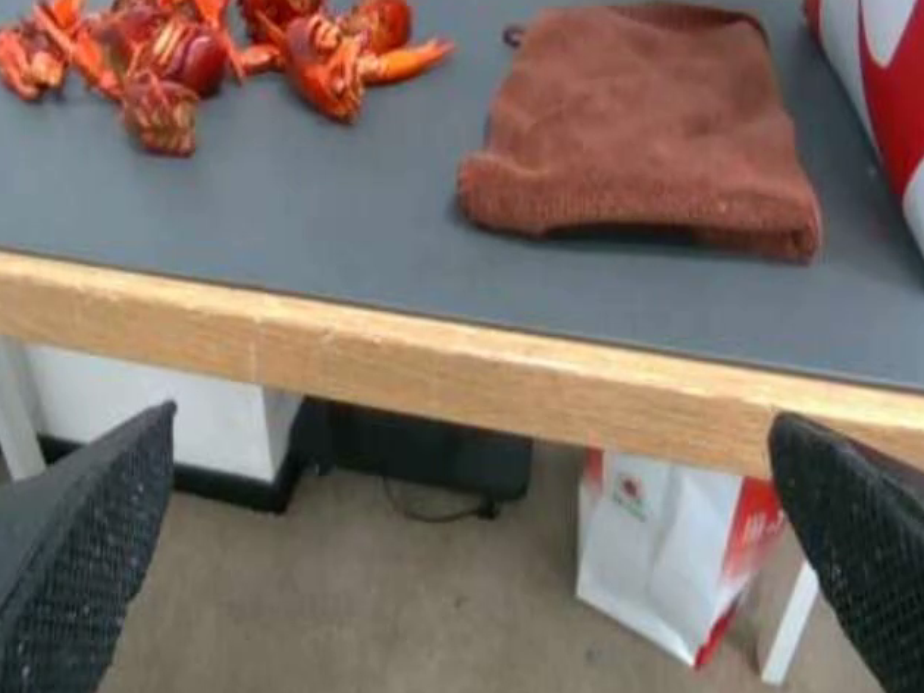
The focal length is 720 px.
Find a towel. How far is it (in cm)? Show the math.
Location: (644, 128)
Opposite edges: (489, 109), (795, 136)
Apparent size = sqrt((795 - 489)^2 + (136 - 109)^2) = 307 px
Actual size ≈ 12.9 cm
Depth = focal length * actual size / apparent size = 720 * 12.9 / 307 = 30.3 cm
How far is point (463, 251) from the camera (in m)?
0.266
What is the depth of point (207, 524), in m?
1.324
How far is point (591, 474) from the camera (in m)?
1.089
